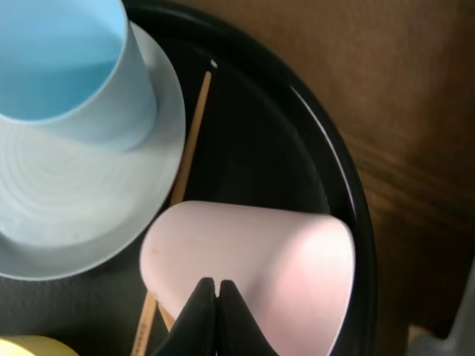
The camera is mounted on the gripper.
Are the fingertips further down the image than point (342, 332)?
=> No.
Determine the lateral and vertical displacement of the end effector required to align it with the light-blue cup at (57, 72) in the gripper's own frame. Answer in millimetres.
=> It's 92 millimetres left and 50 millimetres up.
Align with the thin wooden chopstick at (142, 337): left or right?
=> I'm going with left.
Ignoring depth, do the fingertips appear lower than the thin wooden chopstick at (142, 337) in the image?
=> No.
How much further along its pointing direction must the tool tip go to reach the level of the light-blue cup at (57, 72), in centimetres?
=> Approx. 12.1 centimetres.
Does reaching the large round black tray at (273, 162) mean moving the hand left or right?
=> Should be right.
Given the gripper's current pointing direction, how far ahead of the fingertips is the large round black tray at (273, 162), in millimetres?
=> 125 millimetres along the approach axis.
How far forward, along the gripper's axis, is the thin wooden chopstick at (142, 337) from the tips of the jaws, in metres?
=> Around 0.068 metres to go.
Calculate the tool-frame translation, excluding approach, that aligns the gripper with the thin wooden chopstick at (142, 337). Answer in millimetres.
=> Shift 46 millimetres left and 103 millimetres down.
